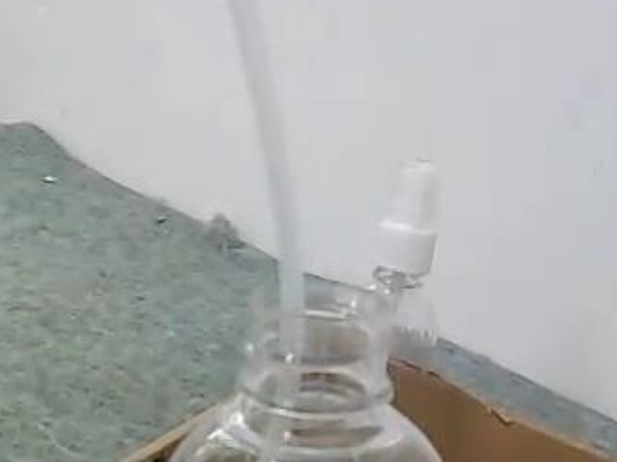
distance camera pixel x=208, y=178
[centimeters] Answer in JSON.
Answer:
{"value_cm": 62.8}
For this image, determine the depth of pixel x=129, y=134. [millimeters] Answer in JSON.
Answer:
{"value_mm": 669}
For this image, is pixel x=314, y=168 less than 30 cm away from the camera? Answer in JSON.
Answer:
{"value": false}
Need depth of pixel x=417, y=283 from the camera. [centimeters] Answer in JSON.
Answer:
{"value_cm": 32.8}
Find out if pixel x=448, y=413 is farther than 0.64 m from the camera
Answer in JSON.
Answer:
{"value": false}
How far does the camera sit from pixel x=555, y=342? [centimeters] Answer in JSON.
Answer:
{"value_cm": 49.1}
